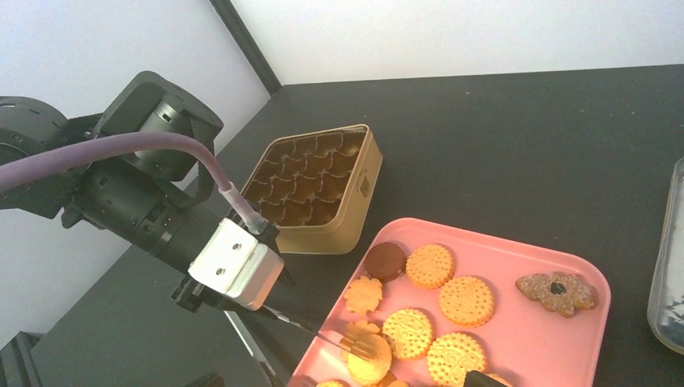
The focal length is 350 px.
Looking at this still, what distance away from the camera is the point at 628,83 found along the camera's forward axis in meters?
0.415

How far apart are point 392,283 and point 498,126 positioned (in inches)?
10.06

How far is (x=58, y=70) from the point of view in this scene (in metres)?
0.602

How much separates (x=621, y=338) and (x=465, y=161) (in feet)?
0.791

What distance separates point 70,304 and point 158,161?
619 millimetres

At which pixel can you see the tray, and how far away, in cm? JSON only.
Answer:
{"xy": [515, 255], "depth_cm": 32.9}

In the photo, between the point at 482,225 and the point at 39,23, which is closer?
the point at 482,225

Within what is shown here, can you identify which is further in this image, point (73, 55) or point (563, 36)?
point (73, 55)

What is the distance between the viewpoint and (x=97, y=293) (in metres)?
0.600

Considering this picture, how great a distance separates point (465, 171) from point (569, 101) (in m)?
0.161

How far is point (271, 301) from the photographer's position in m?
0.422

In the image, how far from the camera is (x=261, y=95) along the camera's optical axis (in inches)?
36.03

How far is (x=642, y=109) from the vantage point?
1.254 feet

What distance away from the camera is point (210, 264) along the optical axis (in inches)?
9.38

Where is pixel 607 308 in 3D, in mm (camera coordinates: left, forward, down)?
(-204, 261, 86)

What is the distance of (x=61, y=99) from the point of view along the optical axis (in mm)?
611

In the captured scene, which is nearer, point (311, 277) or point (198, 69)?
point (311, 277)

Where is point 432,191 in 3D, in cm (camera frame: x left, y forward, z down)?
(-11.7, 43.1, -0.4)
